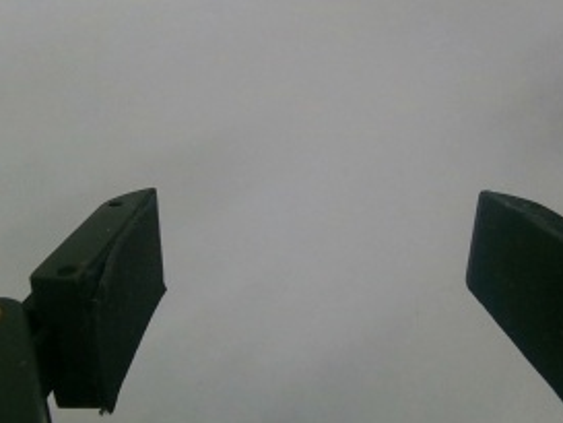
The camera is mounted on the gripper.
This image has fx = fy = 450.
> What depth would a depth sensor at the camera report for the spot at pixel column 211, row 221? I need it in m. Round it. Number only.
0.21
> What depth would a depth sensor at the camera report for the spot at pixel column 368, row 112? I need it in m. Round it. Number only.
0.27
> What depth would a depth sensor at the camera report for the spot at pixel column 97, row 413? I need it in m. Round it. Number only.
0.17
> What depth would a depth sensor at the camera report for the spot at pixel column 444, row 186? I need it in m. Round it. Number only.
0.27
> What depth would a depth sensor at the camera report for the spot at pixel column 341, row 13? I need it in m. Round it. Number only.
0.29
